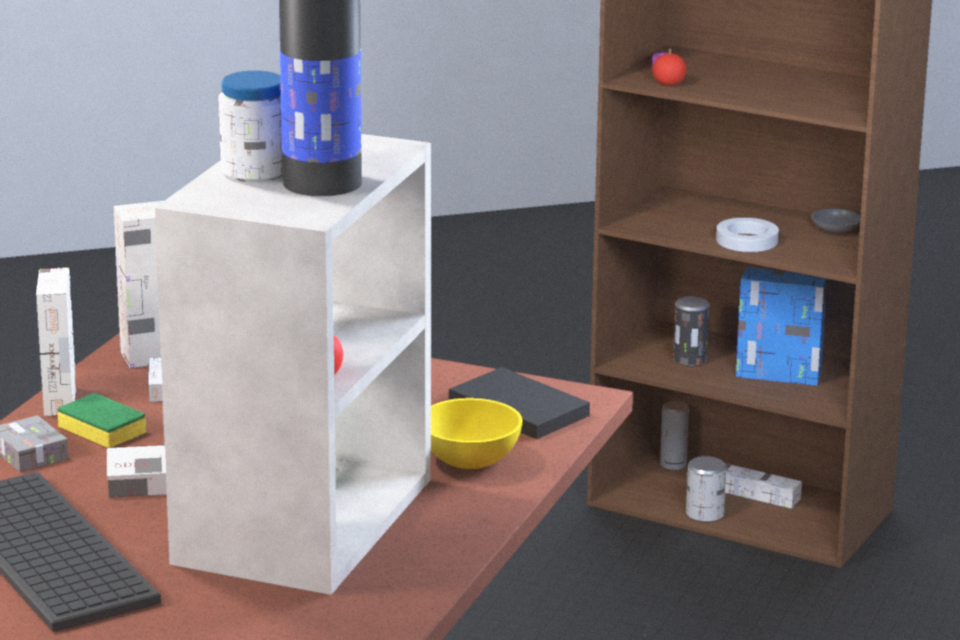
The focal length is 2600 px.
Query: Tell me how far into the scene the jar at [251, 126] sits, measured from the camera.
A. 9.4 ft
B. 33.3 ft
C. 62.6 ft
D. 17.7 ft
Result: A
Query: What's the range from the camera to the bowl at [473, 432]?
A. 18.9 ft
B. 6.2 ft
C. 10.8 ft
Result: C
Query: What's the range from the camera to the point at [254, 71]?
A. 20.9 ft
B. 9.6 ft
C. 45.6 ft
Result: B
